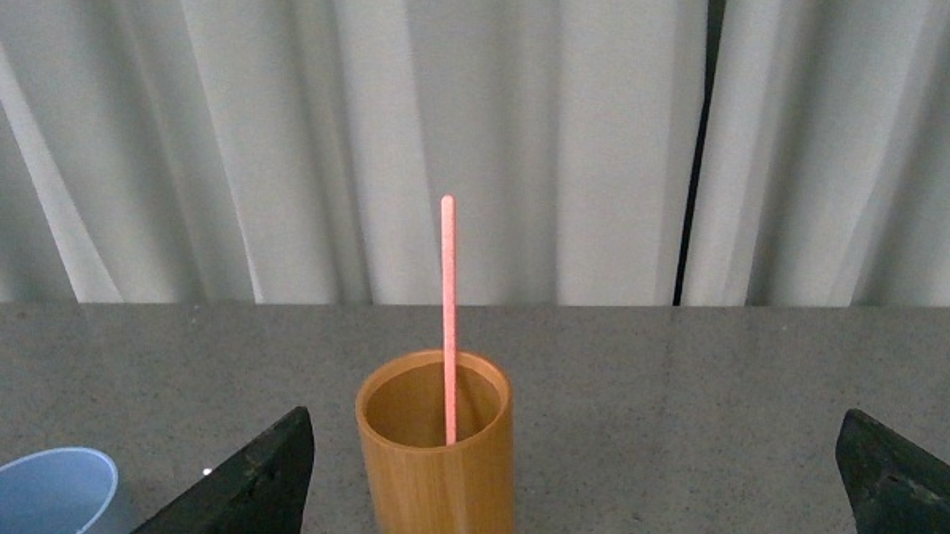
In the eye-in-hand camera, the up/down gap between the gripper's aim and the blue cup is 207mm down.
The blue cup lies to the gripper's left.
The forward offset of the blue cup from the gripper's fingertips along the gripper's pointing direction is 158mm.
